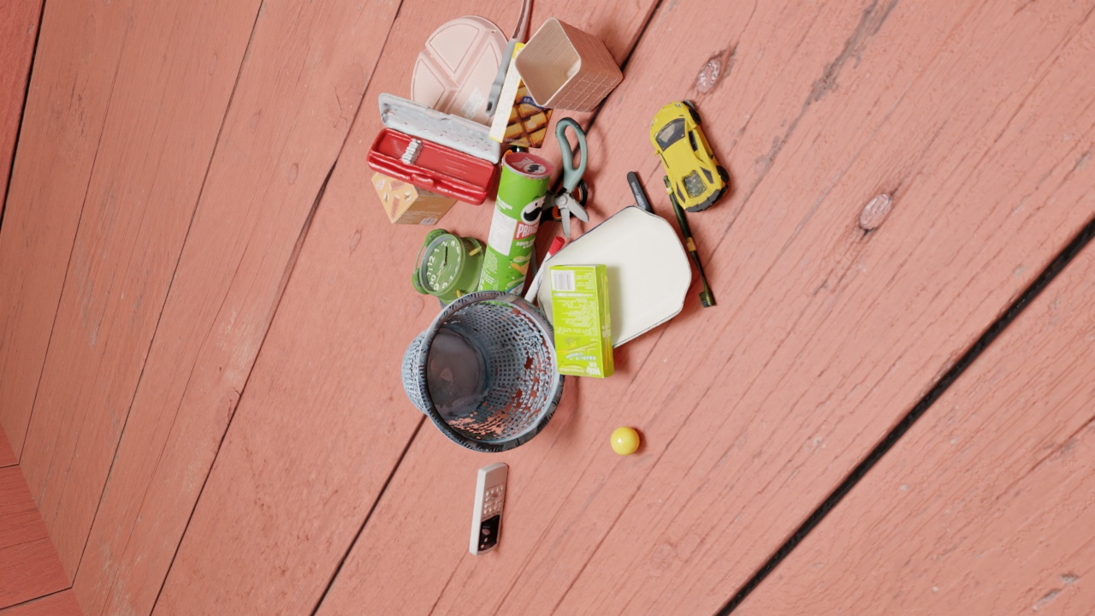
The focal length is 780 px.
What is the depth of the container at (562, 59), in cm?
107.4
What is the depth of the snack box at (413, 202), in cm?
130.3
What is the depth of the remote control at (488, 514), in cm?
126.6
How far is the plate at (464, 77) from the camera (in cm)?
127.1
